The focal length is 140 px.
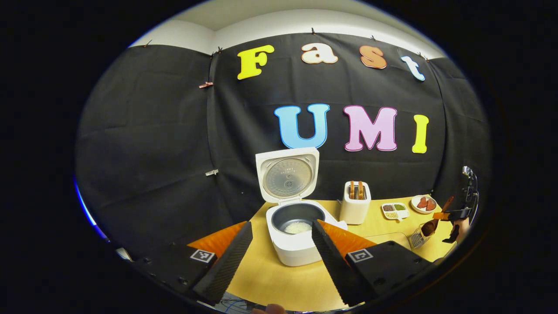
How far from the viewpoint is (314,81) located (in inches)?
27.31

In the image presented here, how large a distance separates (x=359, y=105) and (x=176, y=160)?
1.128 meters

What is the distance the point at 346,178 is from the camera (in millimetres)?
790

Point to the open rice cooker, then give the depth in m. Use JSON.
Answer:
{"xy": [296, 226], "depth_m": 0.542}

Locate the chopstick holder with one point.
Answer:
[417, 237]

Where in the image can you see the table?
[279,283]

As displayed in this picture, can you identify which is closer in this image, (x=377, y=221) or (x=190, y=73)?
(x=377, y=221)

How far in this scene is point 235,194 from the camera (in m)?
1.025

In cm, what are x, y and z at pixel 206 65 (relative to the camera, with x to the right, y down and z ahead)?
(-61.6, -89.8, 75.9)

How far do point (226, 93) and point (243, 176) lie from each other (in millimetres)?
698

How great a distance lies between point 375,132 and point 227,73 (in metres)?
1.105

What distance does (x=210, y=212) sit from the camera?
2.856 feet

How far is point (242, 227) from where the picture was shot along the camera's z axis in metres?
0.124

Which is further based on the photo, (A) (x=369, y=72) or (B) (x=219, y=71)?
(B) (x=219, y=71)

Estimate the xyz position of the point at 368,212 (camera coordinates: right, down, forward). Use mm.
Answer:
(478, 314, 607)

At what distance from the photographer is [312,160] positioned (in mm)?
514

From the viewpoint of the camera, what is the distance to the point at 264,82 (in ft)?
2.490

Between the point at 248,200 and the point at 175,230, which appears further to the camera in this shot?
the point at 248,200

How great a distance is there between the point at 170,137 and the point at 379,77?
1320 mm

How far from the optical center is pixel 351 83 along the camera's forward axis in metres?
0.622
